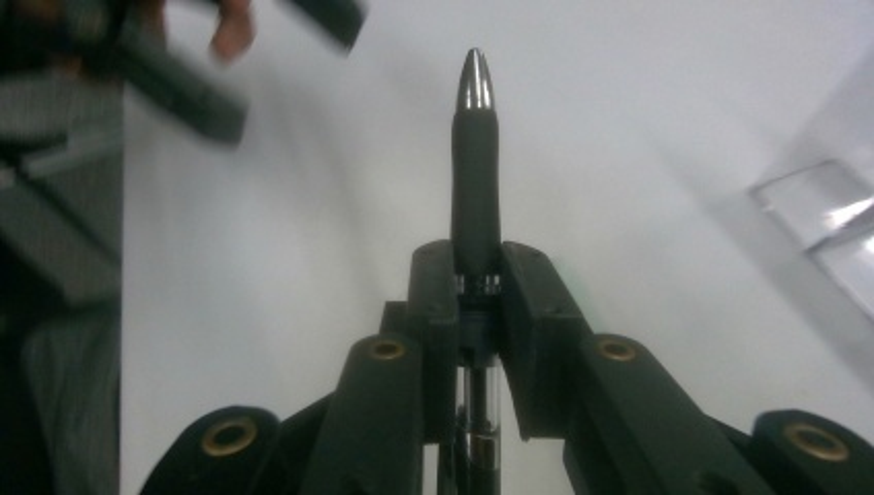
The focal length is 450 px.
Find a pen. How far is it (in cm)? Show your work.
Pixel: (475, 176)
Edges: (476, 50), (476, 275)
Size in the image = 275 - 50 = 225 px
Physical size: about 4.5 cm
Depth = focal length * physical size / size in the image = 450 * 4.5 / 225 = 9.0 cm
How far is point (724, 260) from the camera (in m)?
0.21
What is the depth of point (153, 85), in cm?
13.9
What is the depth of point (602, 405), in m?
0.06
